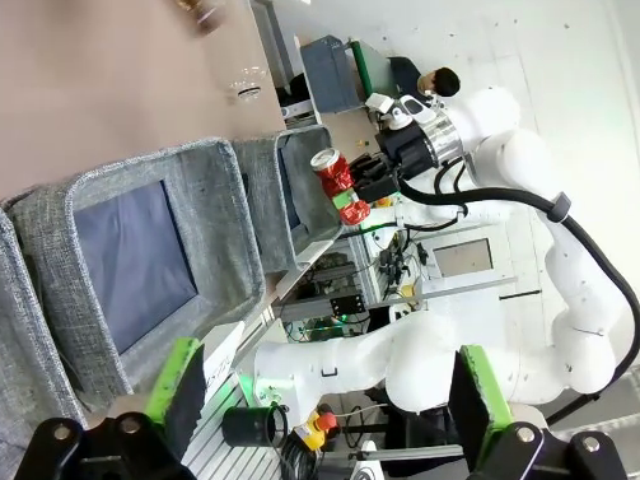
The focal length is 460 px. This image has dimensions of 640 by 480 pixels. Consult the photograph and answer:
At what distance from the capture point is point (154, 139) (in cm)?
57.1

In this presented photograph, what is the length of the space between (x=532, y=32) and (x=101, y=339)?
13.113 ft

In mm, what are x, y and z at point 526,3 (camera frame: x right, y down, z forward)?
(1742, -1965, 3245)

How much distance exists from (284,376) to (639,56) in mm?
3975

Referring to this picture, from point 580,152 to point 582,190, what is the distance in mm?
338

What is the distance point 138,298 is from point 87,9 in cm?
36.5

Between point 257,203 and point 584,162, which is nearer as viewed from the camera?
point 257,203

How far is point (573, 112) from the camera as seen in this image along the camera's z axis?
11.285 ft

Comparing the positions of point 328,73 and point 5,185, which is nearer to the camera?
point 5,185

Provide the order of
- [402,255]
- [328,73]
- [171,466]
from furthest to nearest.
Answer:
1. [402,255]
2. [328,73]
3. [171,466]

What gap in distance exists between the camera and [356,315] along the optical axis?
239.7 centimetres

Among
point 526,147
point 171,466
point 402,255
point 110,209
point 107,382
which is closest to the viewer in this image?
point 171,466

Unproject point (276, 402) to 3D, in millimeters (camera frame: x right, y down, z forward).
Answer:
(-86, 333, 903)

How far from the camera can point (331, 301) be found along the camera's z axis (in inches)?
97.49

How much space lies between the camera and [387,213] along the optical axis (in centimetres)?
232.8

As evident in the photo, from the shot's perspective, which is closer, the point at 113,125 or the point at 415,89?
the point at 113,125

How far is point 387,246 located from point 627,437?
348.6cm

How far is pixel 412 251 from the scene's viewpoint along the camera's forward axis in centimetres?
307.7

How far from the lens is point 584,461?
0.086 metres

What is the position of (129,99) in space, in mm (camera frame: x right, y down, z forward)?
(-241, -178, 534)

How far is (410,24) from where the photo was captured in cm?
352.5

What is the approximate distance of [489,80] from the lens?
3528mm

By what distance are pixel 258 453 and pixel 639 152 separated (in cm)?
405.1
